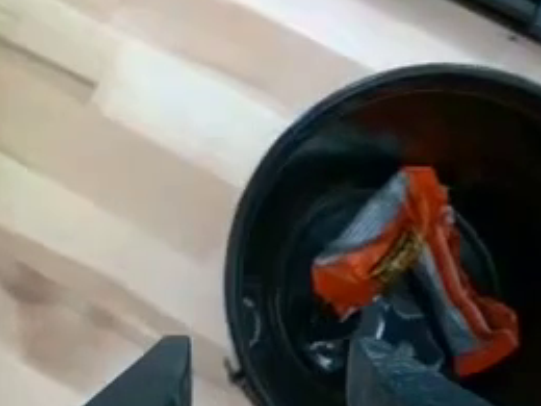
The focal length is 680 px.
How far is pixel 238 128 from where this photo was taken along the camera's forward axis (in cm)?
35.6

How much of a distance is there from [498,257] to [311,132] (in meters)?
0.141

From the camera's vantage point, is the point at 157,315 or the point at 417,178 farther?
the point at 157,315

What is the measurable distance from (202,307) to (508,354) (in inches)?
5.73

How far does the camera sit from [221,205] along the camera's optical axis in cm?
34.8

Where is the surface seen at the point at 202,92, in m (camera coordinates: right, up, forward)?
(-0.036, 0.057, 0.360)

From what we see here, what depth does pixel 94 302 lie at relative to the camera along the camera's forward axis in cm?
33.8

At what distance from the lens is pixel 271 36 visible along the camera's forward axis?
14.39 inches

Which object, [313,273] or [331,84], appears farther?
[331,84]

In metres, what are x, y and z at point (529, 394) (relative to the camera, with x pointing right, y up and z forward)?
(0.103, -0.077, 0.273)

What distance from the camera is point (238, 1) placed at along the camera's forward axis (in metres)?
0.369

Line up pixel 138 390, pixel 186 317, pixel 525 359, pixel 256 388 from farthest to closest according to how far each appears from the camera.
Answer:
pixel 186 317 → pixel 525 359 → pixel 256 388 → pixel 138 390

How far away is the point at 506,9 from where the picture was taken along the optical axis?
0.354 meters

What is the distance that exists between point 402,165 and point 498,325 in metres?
0.085

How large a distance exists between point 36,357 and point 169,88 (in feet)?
0.511

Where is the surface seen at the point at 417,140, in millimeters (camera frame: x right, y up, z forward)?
(62, 26, 299)

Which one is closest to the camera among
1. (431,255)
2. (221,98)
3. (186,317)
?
(431,255)

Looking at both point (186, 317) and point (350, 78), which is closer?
point (186, 317)

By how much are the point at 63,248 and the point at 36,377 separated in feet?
0.221

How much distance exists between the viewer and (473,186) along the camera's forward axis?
320mm

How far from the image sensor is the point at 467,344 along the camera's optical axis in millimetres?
307

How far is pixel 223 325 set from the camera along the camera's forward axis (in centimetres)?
33.6

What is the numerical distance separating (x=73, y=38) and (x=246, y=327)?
0.214 m
